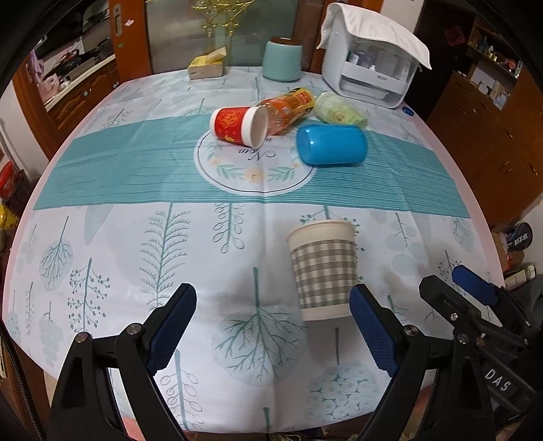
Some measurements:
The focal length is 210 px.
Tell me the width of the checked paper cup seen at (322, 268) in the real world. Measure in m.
0.058 metres
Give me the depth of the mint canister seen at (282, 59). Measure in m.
0.421 metres
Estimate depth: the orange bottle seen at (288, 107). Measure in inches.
12.1 inches
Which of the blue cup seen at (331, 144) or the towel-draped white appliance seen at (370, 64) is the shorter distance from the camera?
the blue cup
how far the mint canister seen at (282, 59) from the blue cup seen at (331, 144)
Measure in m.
0.367 metres
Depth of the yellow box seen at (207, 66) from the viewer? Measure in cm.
43.8 centimetres
